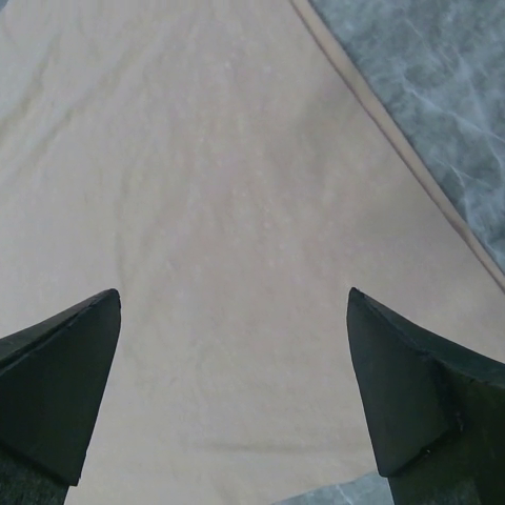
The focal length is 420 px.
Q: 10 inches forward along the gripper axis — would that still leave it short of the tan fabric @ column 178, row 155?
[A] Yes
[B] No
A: [B]
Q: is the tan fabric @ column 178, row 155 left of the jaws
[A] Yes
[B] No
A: [A]
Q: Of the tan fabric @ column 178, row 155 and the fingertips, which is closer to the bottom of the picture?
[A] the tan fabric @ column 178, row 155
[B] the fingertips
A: [B]
